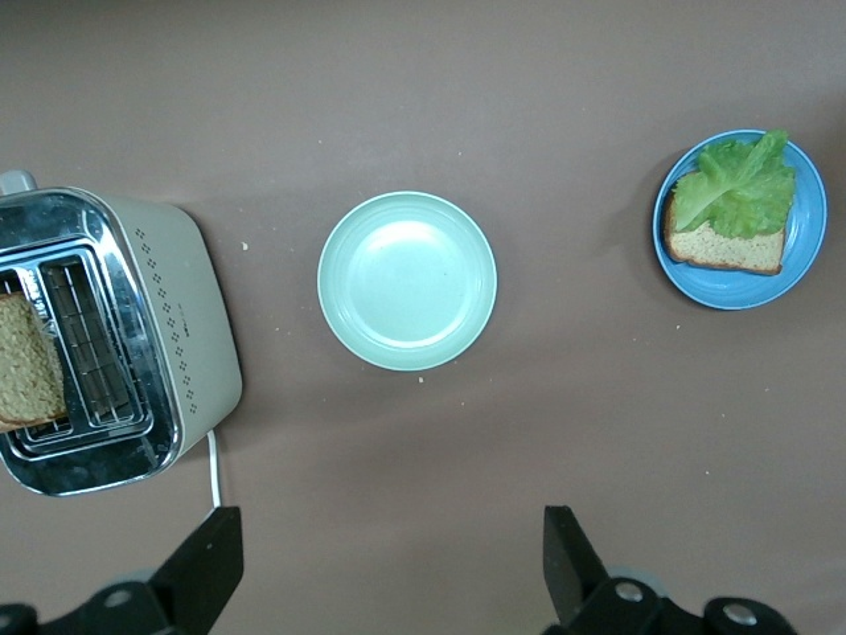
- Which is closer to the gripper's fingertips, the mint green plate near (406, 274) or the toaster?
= toaster
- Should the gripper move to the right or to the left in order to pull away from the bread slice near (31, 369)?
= right
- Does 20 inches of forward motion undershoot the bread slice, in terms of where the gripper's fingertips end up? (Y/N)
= N
